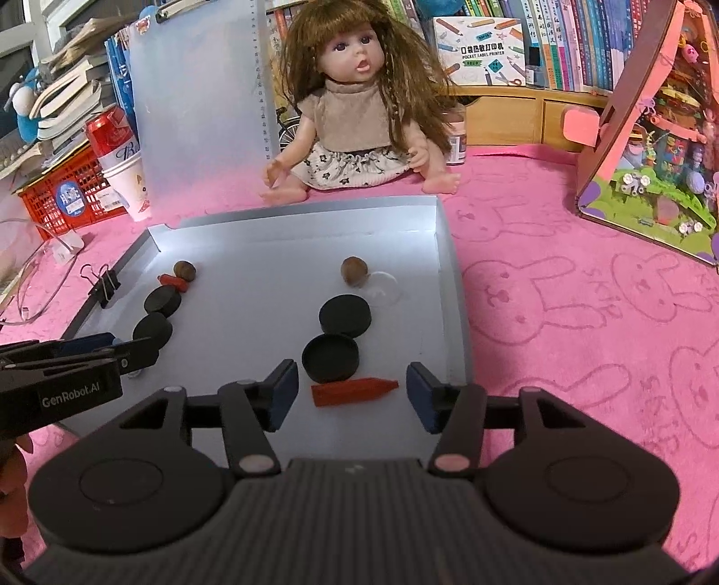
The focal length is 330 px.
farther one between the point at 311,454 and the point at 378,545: point at 311,454
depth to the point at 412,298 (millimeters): 224
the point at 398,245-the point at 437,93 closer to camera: point at 398,245
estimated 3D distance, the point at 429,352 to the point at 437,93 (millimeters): 287
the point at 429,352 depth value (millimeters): 192
